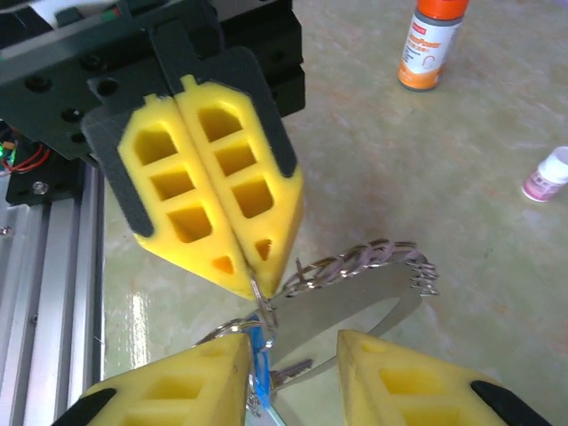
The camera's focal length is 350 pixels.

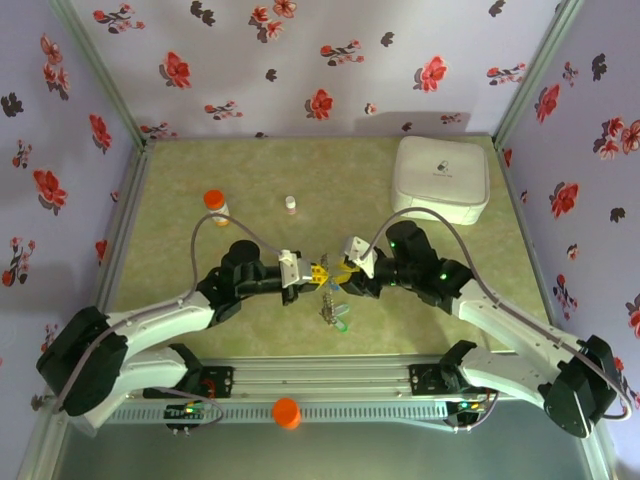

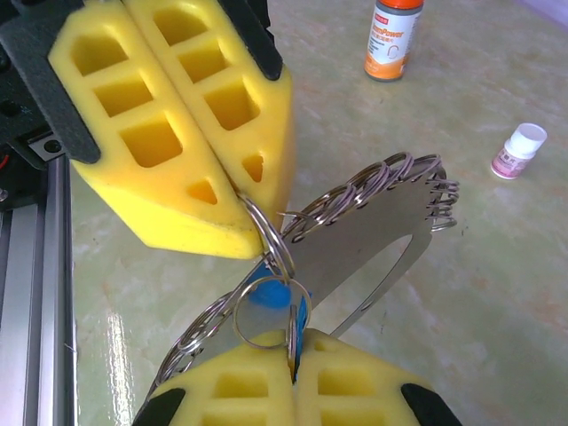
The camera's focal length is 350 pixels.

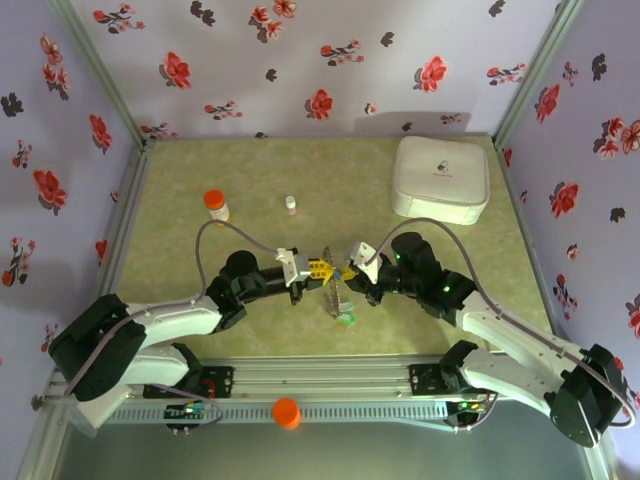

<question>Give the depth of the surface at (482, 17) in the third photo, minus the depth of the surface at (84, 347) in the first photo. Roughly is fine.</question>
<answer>28 centimeters</answer>
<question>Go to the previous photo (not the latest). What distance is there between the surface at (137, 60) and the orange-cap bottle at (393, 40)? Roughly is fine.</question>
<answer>39 centimeters</answer>
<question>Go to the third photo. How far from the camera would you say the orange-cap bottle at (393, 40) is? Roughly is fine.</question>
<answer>40 centimeters</answer>
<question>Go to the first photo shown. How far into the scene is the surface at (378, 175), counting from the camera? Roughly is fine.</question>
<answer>36 centimeters</answer>
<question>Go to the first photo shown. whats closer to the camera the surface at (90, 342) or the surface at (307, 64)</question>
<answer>the surface at (90, 342)</answer>
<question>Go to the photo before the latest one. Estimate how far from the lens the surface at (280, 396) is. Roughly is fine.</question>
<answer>6 centimeters</answer>
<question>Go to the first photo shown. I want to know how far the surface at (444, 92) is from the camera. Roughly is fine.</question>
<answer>43 centimeters</answer>
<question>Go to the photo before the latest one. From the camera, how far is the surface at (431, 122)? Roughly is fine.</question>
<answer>40 centimeters</answer>
